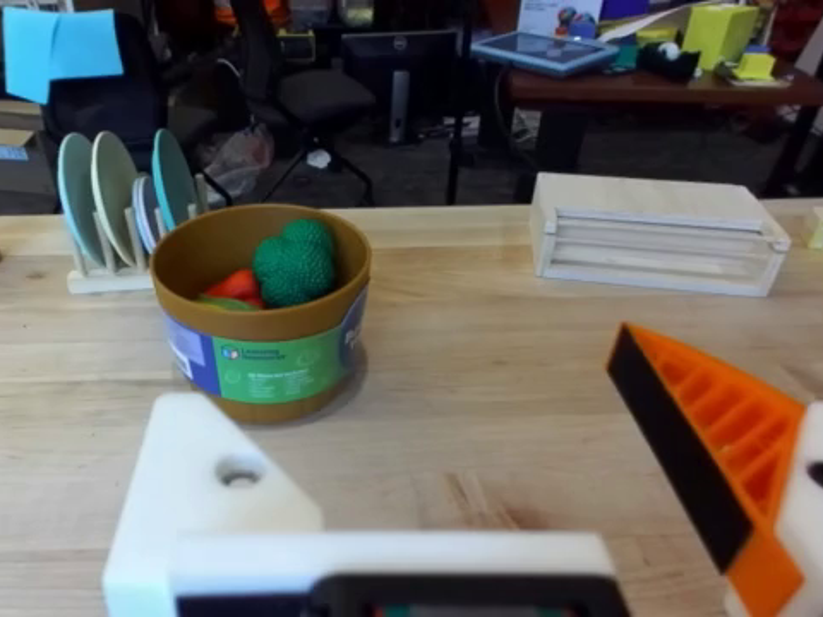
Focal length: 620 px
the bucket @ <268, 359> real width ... 11.8 centimeters
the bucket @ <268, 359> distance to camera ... 36.2 centimeters
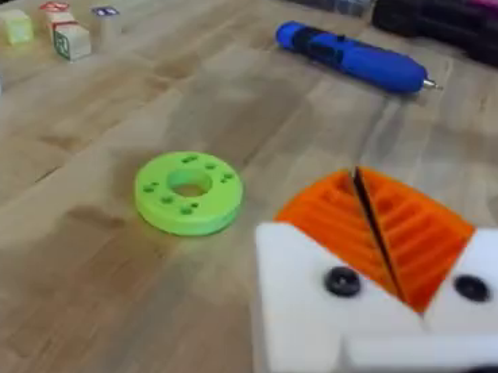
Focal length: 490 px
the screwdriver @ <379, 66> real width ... 4.1 centimeters
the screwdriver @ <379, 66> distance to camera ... 60.0 centimeters
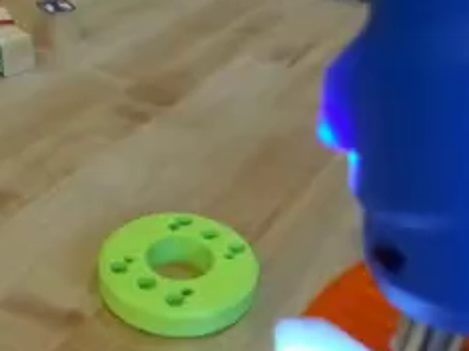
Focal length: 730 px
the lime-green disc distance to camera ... 42.3 centimeters
